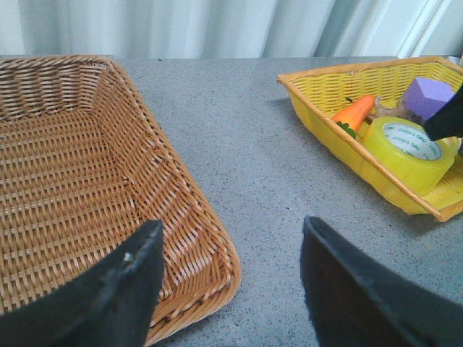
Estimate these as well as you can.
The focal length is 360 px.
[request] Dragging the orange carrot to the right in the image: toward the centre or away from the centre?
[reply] away from the centre
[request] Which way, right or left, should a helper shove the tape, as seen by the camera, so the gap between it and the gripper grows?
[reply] right
